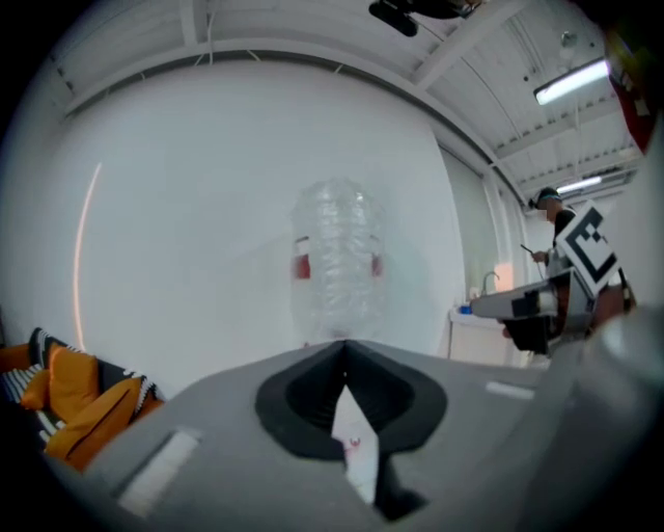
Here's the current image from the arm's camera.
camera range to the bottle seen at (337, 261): 35.4 cm
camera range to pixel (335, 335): 35.7 cm
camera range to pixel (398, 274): 77.8 cm
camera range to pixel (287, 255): 58.6 cm
